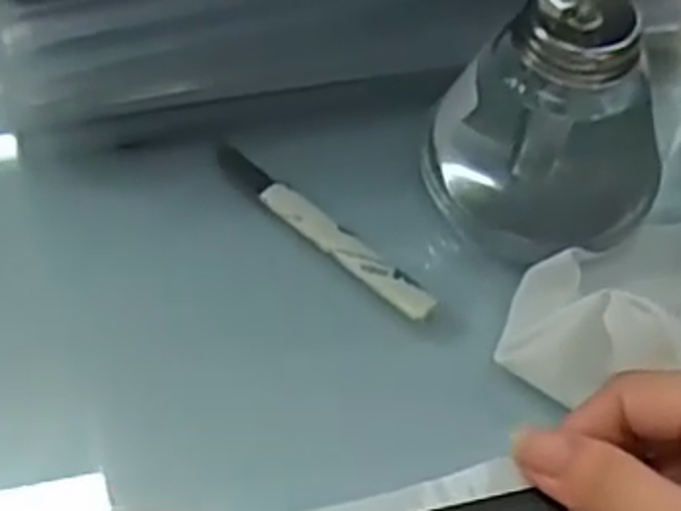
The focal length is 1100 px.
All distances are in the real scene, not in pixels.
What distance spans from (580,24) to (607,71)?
1.7cm

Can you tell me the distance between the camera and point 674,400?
30.3 centimetres

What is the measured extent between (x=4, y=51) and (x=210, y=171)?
95 millimetres

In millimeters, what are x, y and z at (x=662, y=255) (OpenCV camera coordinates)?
(114, 0, 392)

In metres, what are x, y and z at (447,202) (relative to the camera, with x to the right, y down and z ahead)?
(0.038, -0.019, 0.399)

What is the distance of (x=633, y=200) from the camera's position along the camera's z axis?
39.6cm

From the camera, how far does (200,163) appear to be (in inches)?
16.62

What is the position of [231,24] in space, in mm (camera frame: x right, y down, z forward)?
(-38, -79, 388)

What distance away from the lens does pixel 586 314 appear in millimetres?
348

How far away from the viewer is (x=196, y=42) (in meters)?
0.39

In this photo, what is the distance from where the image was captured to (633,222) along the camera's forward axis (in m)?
0.40

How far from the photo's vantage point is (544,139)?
15.43 inches

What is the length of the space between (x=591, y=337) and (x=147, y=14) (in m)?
0.18

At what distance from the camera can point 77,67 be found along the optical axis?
1.231ft

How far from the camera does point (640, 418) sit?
30.8 cm
